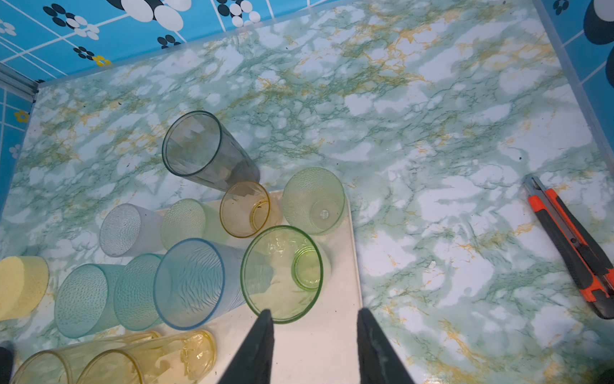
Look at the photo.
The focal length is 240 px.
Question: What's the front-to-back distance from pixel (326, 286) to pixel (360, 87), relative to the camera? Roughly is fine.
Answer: 7 centimeters.

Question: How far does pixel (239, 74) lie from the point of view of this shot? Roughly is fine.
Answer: 49 centimeters.

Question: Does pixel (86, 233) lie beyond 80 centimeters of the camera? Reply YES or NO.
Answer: NO.

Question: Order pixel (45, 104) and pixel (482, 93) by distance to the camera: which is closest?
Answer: Pixel (482, 93).

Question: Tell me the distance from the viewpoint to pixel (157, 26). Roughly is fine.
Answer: 55 centimeters.

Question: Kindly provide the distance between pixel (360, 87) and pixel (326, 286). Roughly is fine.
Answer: 32 centimeters.

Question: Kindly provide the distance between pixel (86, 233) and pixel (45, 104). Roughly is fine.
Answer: 38 centimeters.

